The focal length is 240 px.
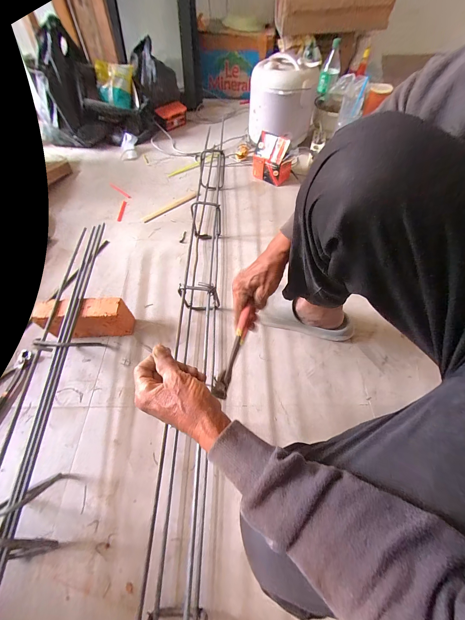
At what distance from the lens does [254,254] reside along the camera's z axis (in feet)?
2.445

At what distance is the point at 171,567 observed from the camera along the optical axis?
38.5 cm

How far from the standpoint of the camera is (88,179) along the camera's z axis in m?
0.939

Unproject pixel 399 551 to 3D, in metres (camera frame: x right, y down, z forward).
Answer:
(0.126, 0.183, 0.180)

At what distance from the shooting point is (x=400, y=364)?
0.545 metres

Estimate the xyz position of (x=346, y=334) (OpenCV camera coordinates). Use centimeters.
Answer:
(27.5, 5.9, 57.4)

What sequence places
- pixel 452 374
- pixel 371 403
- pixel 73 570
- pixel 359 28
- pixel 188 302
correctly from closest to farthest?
pixel 452 374 < pixel 73 570 < pixel 371 403 < pixel 188 302 < pixel 359 28

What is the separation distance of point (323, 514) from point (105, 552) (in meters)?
0.411

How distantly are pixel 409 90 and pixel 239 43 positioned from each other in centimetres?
136.1

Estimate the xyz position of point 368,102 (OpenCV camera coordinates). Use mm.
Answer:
(668, -1020, 1168)

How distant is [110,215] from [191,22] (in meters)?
1.112

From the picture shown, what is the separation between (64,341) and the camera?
463 millimetres

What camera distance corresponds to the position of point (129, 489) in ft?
1.424

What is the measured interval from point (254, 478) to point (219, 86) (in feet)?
5.859

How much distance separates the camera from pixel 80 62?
95.9 centimetres

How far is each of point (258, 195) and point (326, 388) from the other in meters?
0.704

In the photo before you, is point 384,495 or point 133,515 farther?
point 133,515

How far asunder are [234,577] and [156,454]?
0.225 metres

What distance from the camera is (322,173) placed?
19.9cm

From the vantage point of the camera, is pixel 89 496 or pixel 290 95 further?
pixel 290 95

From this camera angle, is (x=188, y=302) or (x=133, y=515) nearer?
(x=133, y=515)

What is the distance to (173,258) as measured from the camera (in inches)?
28.85

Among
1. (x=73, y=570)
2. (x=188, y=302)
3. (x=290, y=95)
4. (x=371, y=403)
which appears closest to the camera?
(x=73, y=570)
